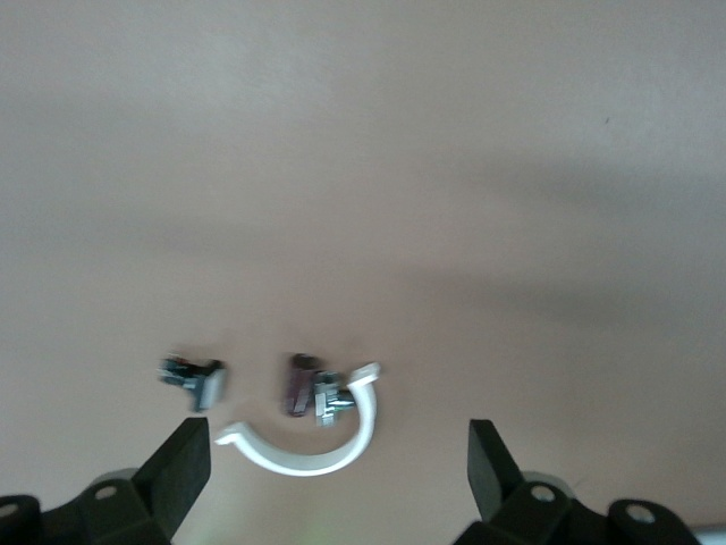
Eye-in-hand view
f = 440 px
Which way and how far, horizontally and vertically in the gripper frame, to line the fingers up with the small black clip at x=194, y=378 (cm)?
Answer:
left: 17.1 centimeters, down: 7.0 centimeters
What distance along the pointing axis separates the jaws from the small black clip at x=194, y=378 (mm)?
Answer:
290 millimeters
